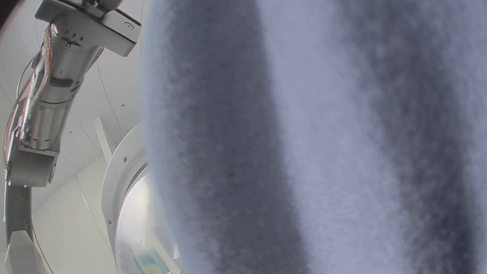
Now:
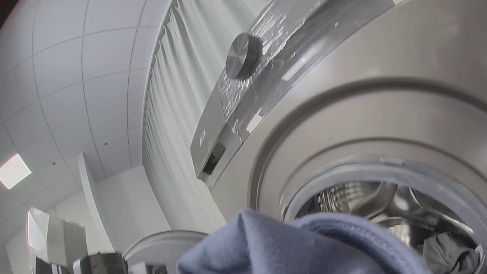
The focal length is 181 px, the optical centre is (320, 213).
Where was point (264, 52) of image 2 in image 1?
out of view
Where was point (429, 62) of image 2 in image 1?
out of view
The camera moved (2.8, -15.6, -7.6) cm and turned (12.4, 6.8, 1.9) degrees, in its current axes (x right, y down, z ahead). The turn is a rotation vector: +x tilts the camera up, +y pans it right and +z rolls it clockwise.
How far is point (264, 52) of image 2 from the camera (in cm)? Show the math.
Match in image 1: out of view, so can't triangulate
Depth by eye ≈ 14.9 cm
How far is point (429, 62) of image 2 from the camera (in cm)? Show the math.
Match in image 1: out of view, so can't triangulate
Depth by eye ≈ 9.6 cm
